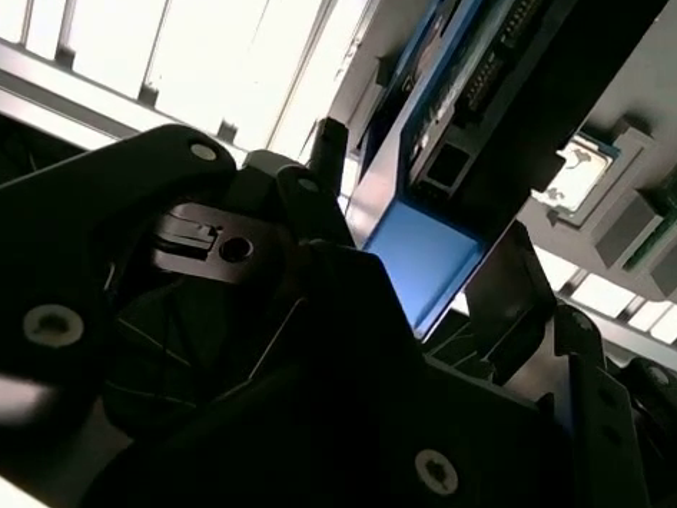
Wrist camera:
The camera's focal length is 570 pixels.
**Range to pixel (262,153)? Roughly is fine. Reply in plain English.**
It's roughly 120 millimetres from the lens.

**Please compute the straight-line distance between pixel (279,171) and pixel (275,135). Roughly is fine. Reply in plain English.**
That's roughly 168 millimetres.

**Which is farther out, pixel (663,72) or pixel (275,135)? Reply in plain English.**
pixel (275,135)

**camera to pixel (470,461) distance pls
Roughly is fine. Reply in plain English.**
About 68 millimetres from the camera.

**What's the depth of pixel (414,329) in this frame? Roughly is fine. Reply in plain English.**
It's 125 millimetres away.

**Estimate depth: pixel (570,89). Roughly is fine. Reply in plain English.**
Around 99 millimetres.

